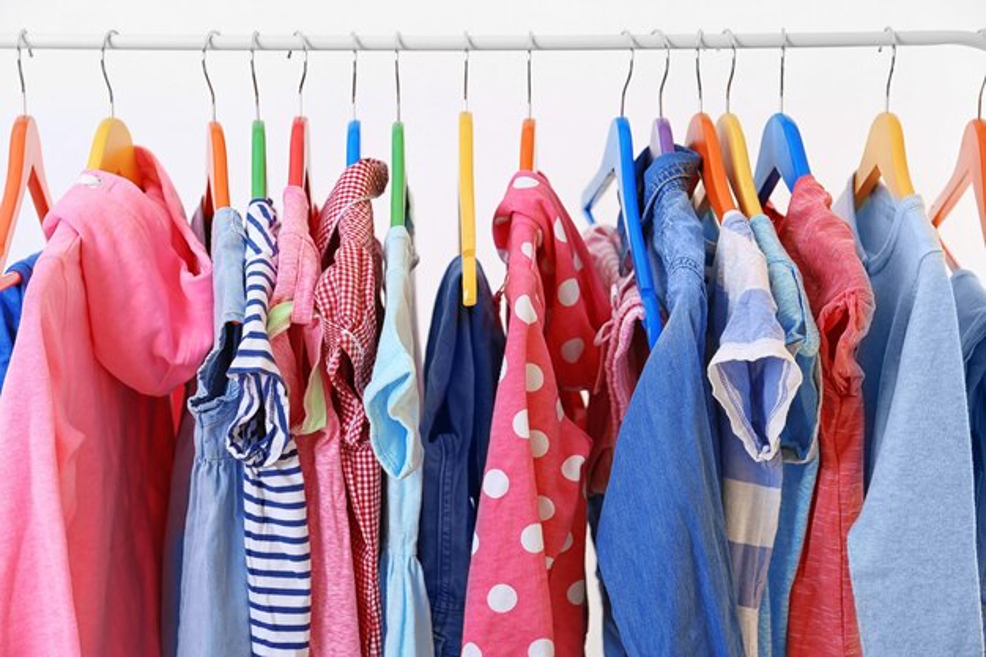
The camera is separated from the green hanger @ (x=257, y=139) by 1187mm.
